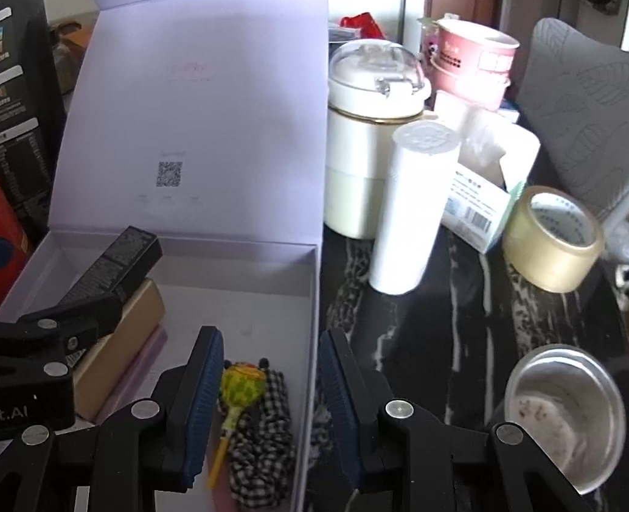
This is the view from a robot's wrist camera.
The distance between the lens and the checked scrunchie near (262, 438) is 19.3 centimeters.
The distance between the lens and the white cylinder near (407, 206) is 24.1 centimeters.
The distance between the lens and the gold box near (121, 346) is 20.9 centimeters.
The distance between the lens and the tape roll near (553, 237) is 28.3 centimeters.
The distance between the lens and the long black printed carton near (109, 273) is 20.3 centimeters.
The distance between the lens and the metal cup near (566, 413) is 20.8 centimeters.
